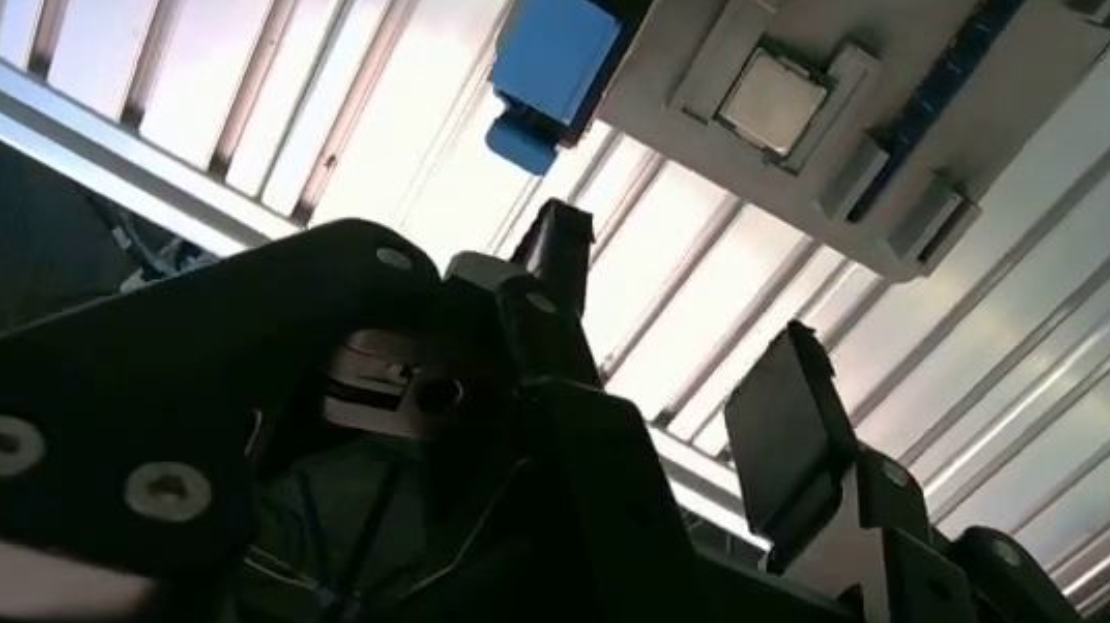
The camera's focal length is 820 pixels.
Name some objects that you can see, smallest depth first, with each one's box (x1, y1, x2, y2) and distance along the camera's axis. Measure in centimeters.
blue plastic block: [485, 116, 557, 176], 18.6 cm
silver square chip: [719, 50, 828, 155], 32.3 cm

